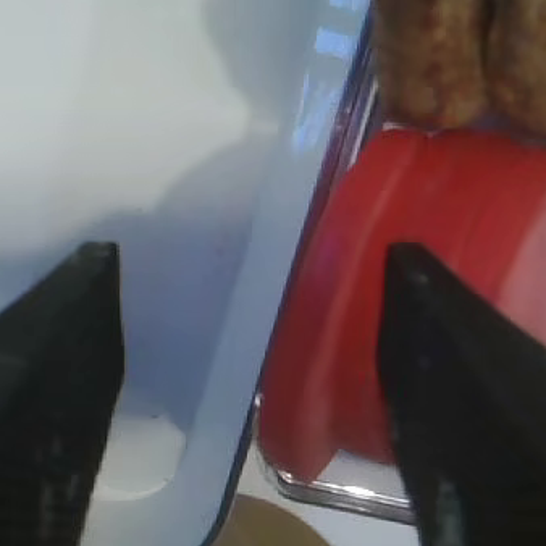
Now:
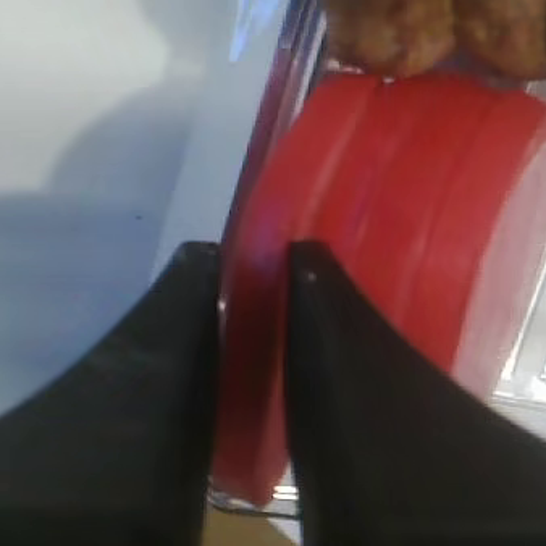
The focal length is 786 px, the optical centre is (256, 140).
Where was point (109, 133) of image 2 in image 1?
[198, 181]
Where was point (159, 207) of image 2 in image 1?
[237, 246]
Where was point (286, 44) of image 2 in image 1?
[345, 109]
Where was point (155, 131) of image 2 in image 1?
[236, 180]
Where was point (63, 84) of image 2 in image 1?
[163, 139]
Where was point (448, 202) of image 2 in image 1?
[478, 231]
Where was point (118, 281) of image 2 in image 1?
[201, 310]
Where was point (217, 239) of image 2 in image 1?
[286, 277]
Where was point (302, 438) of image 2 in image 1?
on the gripper
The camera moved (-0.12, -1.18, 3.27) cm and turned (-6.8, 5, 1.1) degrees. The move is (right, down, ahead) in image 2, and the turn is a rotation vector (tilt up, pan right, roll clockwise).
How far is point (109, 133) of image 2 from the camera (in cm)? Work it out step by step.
In image 1: (198, 181)
Lens distortion: small
With the camera's turn undone = (198, 181) rotated by (6.8, -5, -1.1) degrees = (128, 89)
Parallax in y = 89 - 133 = -44 px
Pixels from centre = 89 - 140 = -51 px
Depth = (focal length × move down - pixels from centre × move ahead) / parallax = (786 × (-1.18) - (-51) × 3.27) / (-44) = (-927.48 - (-166.77)) / (-44) = -760.71 / (-44) = 17.3 cm
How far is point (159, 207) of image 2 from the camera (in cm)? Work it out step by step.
In image 1: (237, 246)
Lens distortion: small
With the camera's turn undone = (237, 246) rotated by (6.8, -5, -1.1) degrees = (170, 153)
Parallax in y = 153 - 207 = -54 px
Pixels from centre = 153 - 140 = 13 px
Depth = (focal length × move down - pixels from centre × move ahead) / parallax = (786 × (-1.18) - 13 × 3.27) / (-54) = (-927.48 - 42.51) / (-54) = -969.99 / (-54) = 18.0 cm
